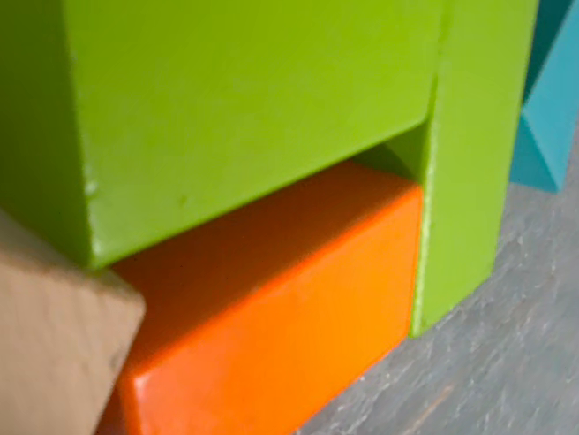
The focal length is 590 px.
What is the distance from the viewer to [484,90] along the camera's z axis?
0.356 ft

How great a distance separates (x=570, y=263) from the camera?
29.6 centimetres

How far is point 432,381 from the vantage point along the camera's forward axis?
219mm

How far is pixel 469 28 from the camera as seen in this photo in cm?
9.9

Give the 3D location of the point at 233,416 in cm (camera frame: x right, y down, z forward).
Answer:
(-0.8, 2.5, 8.2)

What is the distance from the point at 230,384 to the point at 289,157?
0.029 m

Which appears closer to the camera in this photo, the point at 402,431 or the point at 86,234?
the point at 86,234

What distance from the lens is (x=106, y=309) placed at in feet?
0.192

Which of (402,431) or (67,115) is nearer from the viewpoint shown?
(67,115)

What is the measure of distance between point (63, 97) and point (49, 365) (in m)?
0.025

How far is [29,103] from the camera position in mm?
55

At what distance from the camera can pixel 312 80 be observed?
0.074 metres

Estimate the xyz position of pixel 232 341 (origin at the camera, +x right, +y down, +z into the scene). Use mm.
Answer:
(-8, 15, 77)

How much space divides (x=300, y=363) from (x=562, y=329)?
10.31 inches

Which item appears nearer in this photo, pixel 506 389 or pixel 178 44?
pixel 178 44

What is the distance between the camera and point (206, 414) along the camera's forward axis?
7.7cm

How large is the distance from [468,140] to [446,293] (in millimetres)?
28

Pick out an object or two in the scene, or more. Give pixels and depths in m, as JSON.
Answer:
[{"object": "orange cuboid", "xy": [260, 327], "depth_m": 0.080}, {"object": "teal prism", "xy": [565, 71], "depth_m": 0.132}]
